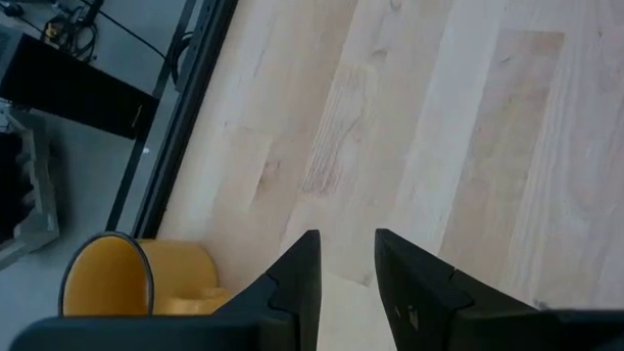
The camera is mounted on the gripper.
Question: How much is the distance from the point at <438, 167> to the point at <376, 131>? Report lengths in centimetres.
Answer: It's about 6.5 cm.

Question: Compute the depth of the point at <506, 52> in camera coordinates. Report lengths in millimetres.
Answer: 276 mm.

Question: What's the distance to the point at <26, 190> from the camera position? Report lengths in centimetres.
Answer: Roughly 177.2 cm.

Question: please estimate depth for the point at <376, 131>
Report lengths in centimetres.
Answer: The camera is 30.7 cm from the point at <376, 131>.

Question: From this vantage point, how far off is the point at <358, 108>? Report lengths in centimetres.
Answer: 31.8 cm.

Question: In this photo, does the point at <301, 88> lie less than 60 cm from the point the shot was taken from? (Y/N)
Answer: Y

